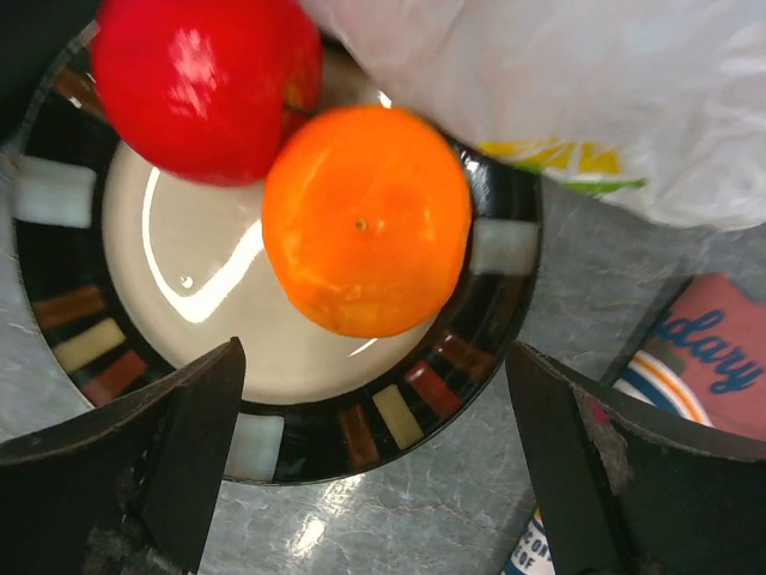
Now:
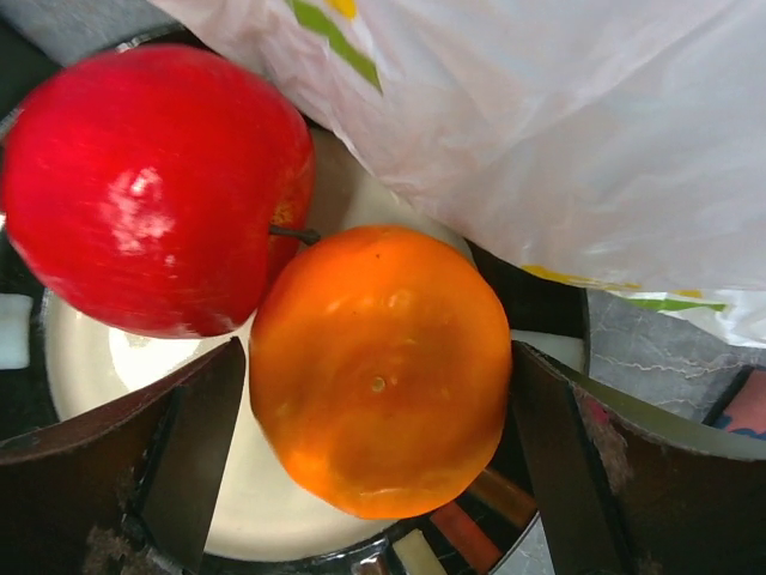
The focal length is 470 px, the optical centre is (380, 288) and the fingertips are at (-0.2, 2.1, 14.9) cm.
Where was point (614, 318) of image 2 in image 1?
[574, 227]
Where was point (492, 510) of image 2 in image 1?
[456, 370]
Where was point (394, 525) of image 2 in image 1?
[374, 380]
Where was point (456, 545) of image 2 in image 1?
[425, 398]
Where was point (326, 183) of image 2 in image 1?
[334, 92]
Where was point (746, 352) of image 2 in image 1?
[693, 263]
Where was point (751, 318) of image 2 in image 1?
[664, 192]
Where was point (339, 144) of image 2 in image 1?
[345, 61]
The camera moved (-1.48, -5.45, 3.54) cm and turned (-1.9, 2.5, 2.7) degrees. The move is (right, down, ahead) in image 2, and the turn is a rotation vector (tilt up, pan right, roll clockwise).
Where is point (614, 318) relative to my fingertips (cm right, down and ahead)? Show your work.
Match in image 1: (574, 227)
Lens distortion: small
With the camera's turn undone = (574, 227) rotated by (1.9, -2.5, -2.7) degrees = (548, 204)
Parallax in y = 204 - 318 = -114 px
Pixels from centre = 204 - 288 = -84 px
Depth = (focal length * move down - pixels from centre * move ahead) / parallax = (470 * (-5.45) - (-84) * 3.54) / (-114) = (-2561.5 - (-297.36)) / (-114) = -2264.14 / (-114) = 19.9 cm
Right of the camera = (x - centre x) * depth / focal length = (614 - 380) * 19.9 / 470 = 9.9 cm
Down from the camera = (y - centre y) * depth / focal length = (318 - 288) * 19.9 / 470 = 1.3 cm
From the fingertips = (right, down, depth) - fingertips = (9.9, 1.3, 19.9) - (-0.2, 2.1, 14.9) = (10.1, -0.8, 5.0) cm
Would closing now pinch that exact spot? no
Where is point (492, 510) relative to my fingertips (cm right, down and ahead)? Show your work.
Match in image 1: (456, 370)
Lens distortion: small
With the camera's turn undone = (456, 370) rotated by (1.9, -2.5, -2.7) degrees = (438, 350)
Parallax in y = 350 - 510 = -160 px
Pixels from centre = 350 - 288 = 62 px
Depth = (focal length * move down - pixels from centre * move ahead) / parallax = (470 * (-5.45) - 62 * 3.54) / (-160) = (-2561.5 - 219.48) / (-160) = -2780.98 / (-160) = 17.4 cm
Right of the camera = (x - centre x) * depth / focal length = (492 - 380) * 17.4 / 470 = 4.1 cm
Down from the camera = (y - centre y) * depth / focal length = (510 - 288) * 17.4 / 470 = 8.2 cm
From the fingertips = (right, down, depth) - fingertips = (4.1, 8.2, 17.4) - (-0.2, 2.1, 14.9) = (4.3, 6.1, 2.5) cm
Would closing now pinch that exact spot? no
